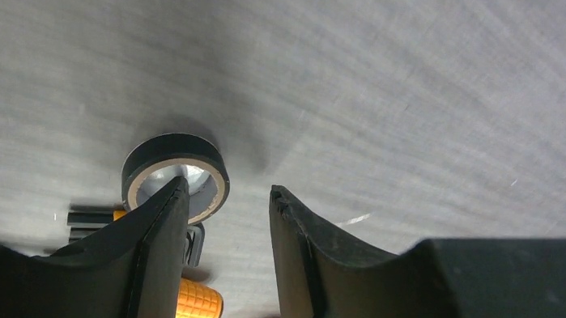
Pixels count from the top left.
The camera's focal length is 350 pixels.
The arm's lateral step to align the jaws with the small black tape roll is 2.0 cm left.
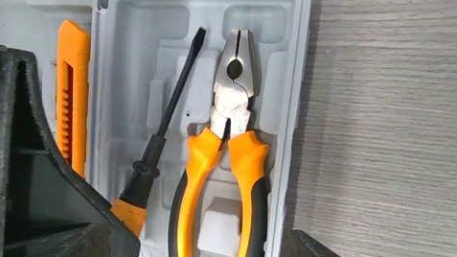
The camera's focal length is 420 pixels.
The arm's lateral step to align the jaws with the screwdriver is 4.0 cm left.
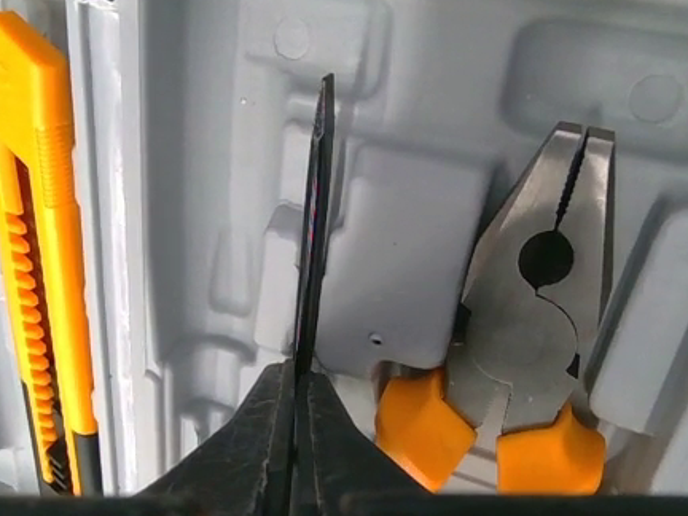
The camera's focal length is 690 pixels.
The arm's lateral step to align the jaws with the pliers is 4.1 cm right.
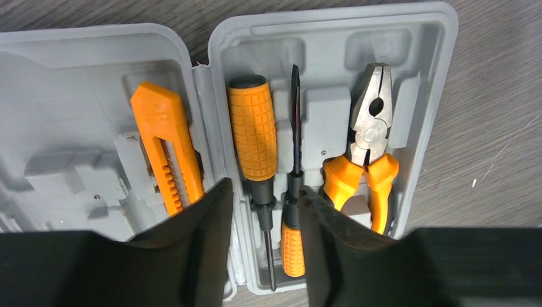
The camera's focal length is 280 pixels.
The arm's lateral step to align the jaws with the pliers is 6.2 cm right.
